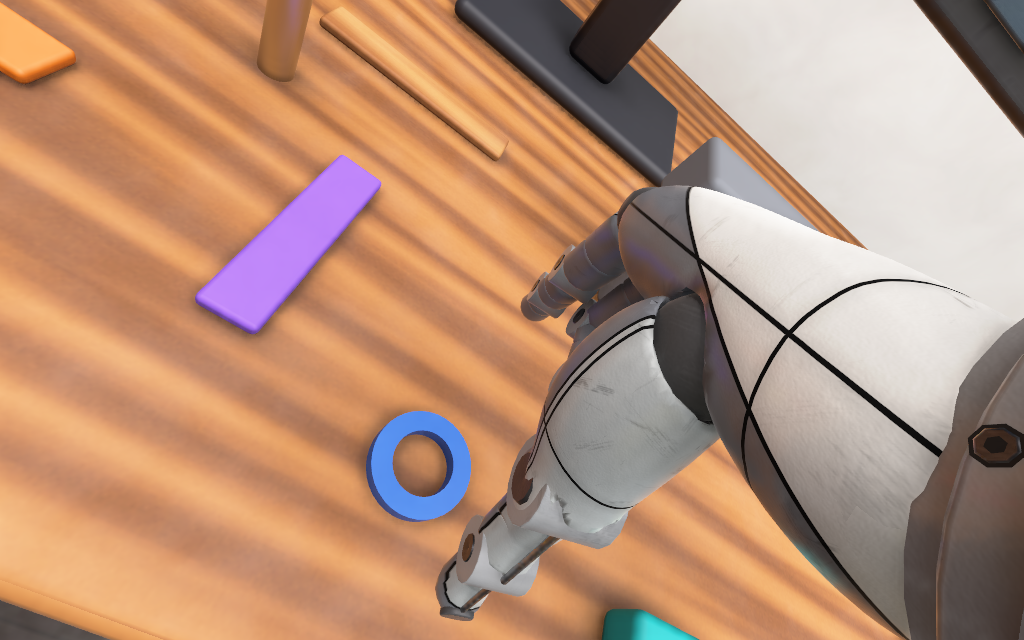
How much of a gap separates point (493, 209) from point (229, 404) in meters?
0.222

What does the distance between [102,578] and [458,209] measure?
0.262m

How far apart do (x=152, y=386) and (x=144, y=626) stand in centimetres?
8.6

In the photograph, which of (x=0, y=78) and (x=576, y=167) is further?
(x=576, y=167)

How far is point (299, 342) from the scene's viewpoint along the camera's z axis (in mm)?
232

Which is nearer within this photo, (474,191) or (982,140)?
(474,191)

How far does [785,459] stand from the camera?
0.060m

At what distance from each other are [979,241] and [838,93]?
888mm

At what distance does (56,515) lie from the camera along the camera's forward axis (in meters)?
0.161

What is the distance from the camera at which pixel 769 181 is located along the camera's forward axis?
0.753 m

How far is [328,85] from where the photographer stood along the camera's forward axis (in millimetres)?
320

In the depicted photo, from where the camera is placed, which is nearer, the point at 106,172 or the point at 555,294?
the point at 555,294

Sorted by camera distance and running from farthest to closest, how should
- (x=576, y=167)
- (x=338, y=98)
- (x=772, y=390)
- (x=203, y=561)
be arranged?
(x=576, y=167) → (x=338, y=98) → (x=203, y=561) → (x=772, y=390)

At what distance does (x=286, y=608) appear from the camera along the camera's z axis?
183mm

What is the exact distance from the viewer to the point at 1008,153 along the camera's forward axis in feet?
5.330

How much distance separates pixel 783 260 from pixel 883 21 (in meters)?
2.009

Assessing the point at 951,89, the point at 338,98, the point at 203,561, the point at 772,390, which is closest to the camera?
the point at 772,390

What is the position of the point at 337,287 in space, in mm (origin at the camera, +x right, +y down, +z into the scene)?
(-95, -18, 256)

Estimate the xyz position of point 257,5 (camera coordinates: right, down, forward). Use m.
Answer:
(-0.172, -0.212, 0.318)

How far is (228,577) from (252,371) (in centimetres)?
8.3

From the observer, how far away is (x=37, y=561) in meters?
0.154

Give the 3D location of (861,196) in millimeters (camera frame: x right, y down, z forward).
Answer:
(1384, -489, 1864)

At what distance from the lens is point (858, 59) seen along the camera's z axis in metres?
1.553
